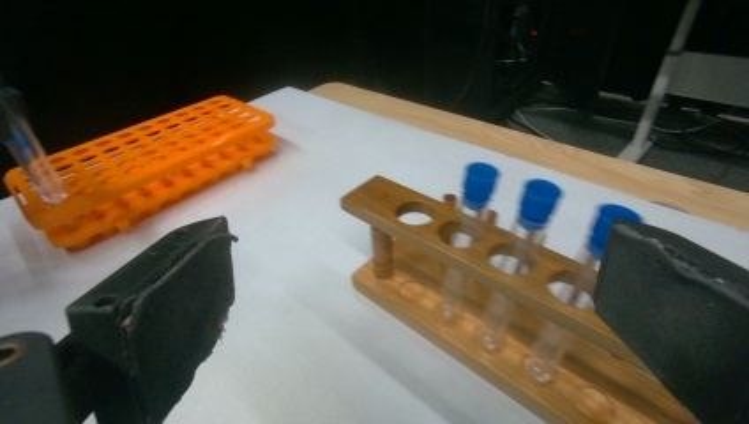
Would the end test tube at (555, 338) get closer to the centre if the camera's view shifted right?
yes

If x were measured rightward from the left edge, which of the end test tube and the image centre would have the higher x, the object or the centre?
the object

